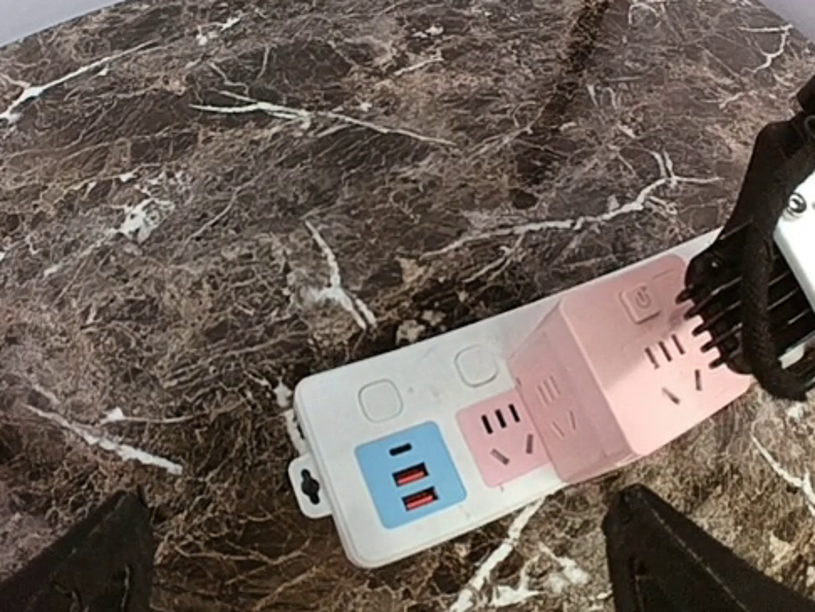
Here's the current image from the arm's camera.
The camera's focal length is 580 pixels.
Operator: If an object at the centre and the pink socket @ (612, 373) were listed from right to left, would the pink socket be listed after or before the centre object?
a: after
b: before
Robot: b
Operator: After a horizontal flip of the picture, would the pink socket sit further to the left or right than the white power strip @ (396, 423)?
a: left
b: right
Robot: a
